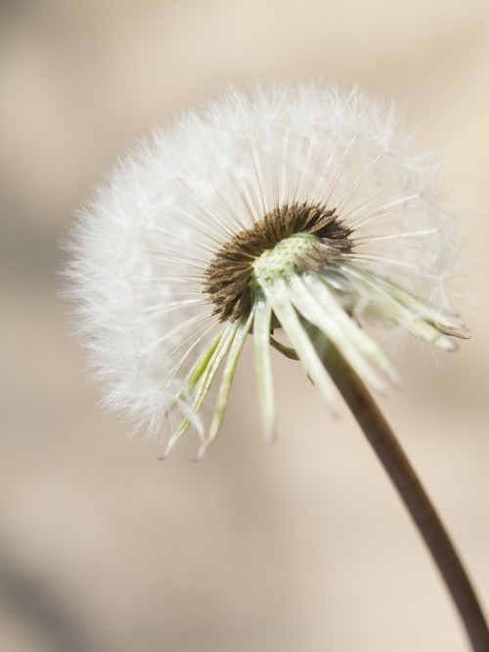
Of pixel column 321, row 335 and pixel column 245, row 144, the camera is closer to pixel column 321, row 335.
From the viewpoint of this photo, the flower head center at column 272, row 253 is 0.130 metres away.
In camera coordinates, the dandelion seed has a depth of 0.131 metres.
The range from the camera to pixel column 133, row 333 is 0.142 metres.
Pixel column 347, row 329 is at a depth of 0.119 metres.
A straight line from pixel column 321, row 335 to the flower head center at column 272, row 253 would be 0.012 metres long.
